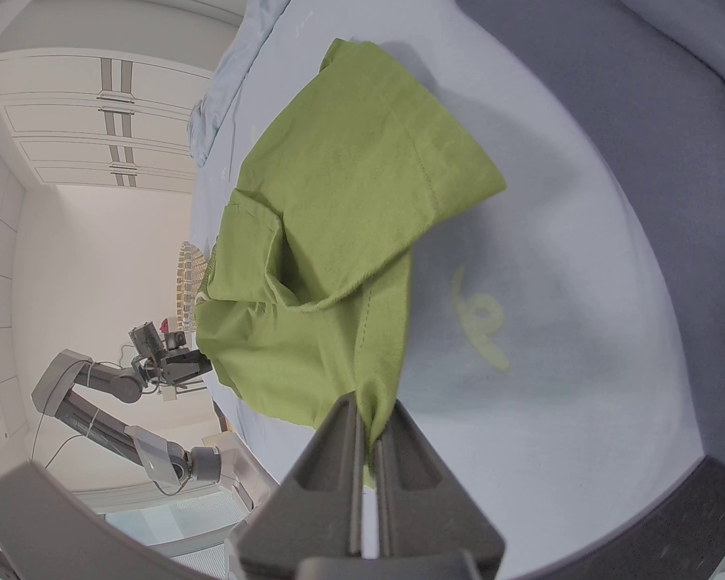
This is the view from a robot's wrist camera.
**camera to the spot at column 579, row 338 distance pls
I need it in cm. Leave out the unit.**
7.6

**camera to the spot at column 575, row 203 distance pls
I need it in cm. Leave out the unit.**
7.3

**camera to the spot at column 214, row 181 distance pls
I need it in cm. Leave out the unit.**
59.1

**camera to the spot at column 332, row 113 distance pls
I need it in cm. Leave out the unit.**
14.2

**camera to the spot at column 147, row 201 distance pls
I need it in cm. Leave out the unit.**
191.2

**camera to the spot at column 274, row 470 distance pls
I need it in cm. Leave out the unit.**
32.7

